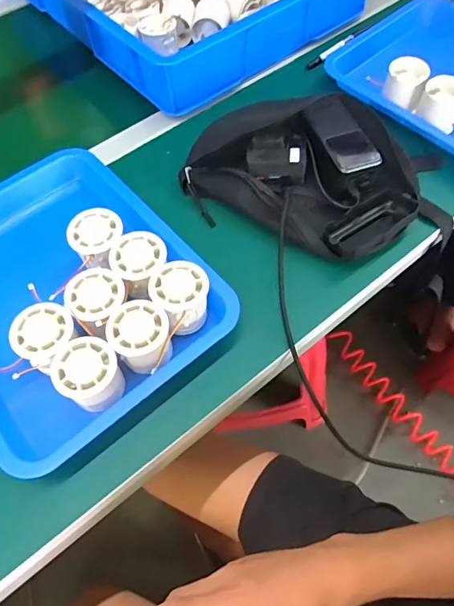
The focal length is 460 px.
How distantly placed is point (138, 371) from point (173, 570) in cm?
78.4

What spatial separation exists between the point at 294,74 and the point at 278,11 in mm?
90

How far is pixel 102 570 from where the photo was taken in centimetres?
102.2

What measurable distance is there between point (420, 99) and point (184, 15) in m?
0.376

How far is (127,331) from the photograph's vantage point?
0.434m

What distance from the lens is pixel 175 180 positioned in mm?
594

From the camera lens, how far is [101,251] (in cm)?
48.4

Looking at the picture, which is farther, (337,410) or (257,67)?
(337,410)

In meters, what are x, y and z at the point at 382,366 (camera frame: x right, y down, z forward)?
(0.402, 0.163, 1.196)

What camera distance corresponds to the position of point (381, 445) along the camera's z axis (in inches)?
42.78

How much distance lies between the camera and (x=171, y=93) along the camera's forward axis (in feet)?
2.025

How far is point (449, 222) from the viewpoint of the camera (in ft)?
1.824

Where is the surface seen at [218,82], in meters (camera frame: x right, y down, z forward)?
(-0.012, -0.312, 0.661)

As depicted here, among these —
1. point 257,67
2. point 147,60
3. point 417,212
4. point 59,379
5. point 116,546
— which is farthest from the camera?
point 116,546

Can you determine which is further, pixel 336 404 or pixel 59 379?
pixel 336 404

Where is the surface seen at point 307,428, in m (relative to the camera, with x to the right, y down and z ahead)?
(0.189, 0.296, 1.093)

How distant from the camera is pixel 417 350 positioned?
1141 millimetres

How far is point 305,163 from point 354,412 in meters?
0.724

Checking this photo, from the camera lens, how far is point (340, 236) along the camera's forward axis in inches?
20.65

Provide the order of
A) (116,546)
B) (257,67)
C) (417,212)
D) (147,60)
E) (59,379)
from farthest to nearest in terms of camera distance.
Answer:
(116,546) > (257,67) > (147,60) > (417,212) > (59,379)

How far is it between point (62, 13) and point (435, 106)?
1.968 ft

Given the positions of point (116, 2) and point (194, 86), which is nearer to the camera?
point (194, 86)

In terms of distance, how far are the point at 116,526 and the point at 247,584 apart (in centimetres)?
80.5
